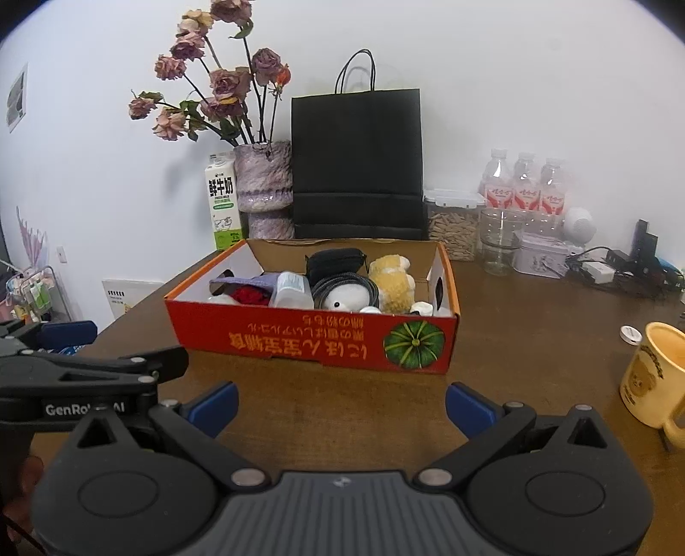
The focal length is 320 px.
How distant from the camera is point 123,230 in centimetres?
92.7

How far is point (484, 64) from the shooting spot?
46.7 centimetres

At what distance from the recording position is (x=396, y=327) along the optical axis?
294 mm

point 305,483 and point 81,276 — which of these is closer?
point 305,483

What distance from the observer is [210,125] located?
55.2 centimetres

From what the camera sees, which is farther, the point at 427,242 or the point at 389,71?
the point at 389,71

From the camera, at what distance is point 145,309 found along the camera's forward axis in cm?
48.0

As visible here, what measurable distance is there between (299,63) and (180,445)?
0.772 m

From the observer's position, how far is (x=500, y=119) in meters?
0.521

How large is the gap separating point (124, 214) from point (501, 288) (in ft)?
3.780

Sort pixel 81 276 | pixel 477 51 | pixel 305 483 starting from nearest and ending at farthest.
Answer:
pixel 305 483, pixel 477 51, pixel 81 276

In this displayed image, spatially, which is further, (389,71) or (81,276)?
(81,276)

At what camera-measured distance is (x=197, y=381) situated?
1.048 ft

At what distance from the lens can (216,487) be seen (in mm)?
55

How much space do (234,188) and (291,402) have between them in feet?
1.807

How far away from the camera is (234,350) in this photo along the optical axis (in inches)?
14.00

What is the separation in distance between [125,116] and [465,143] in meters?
1.013

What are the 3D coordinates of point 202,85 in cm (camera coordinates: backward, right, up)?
(-62.4, -37.1, 59.0)

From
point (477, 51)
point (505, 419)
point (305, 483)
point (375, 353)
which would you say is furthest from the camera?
point (477, 51)

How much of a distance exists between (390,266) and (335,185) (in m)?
0.255

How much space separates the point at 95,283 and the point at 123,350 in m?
1.108

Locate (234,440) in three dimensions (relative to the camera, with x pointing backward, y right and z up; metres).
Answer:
(-0.251, -0.095, -0.116)

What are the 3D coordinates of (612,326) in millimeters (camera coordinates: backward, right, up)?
(-363, 417, -26)
